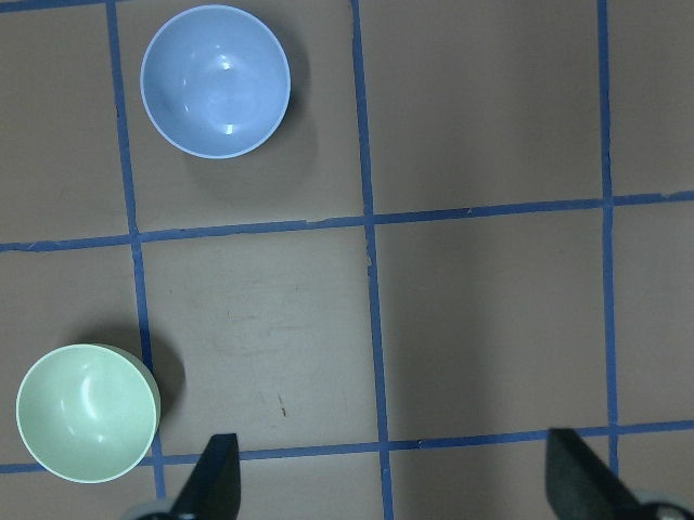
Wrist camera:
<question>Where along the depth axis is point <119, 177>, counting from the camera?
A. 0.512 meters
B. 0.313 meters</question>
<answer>A</answer>
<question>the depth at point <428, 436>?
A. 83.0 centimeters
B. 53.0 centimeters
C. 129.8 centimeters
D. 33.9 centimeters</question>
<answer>B</answer>
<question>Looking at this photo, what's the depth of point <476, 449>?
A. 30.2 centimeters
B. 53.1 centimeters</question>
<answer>B</answer>
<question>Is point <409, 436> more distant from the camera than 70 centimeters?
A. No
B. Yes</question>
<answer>A</answer>
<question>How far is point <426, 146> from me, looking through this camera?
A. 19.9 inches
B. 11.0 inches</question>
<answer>A</answer>
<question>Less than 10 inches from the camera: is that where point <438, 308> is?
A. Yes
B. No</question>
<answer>B</answer>
